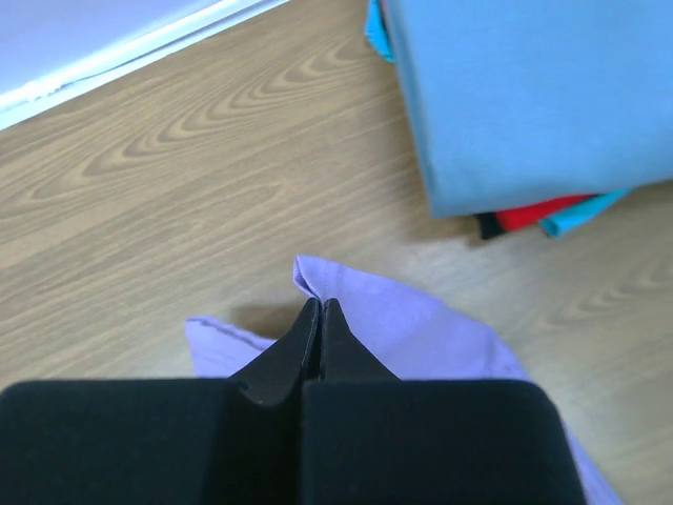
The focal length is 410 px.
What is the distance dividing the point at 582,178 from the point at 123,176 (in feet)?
1.001

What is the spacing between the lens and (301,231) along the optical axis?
296mm

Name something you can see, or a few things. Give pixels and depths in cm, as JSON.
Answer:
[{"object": "white back wall", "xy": [126, 47], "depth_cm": 32.5}]

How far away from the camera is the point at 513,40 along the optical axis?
197 mm

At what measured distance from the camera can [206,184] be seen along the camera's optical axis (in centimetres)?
30.6

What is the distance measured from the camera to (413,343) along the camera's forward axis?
0.265m

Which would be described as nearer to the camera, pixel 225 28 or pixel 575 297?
pixel 575 297

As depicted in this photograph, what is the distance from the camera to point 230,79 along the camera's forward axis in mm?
315

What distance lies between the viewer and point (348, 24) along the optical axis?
31.1cm

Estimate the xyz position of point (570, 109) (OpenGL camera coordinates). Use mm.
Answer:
(108, 67, -190)

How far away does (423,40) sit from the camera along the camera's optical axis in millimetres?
202

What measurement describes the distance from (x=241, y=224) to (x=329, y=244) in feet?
0.218

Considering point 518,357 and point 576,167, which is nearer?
point 576,167

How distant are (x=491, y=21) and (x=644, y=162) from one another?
99 millimetres

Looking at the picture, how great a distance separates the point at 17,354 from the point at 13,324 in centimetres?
2.2

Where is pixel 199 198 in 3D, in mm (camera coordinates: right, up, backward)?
(-104, 42, -305)

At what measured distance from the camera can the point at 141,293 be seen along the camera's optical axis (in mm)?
301

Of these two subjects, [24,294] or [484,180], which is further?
[24,294]
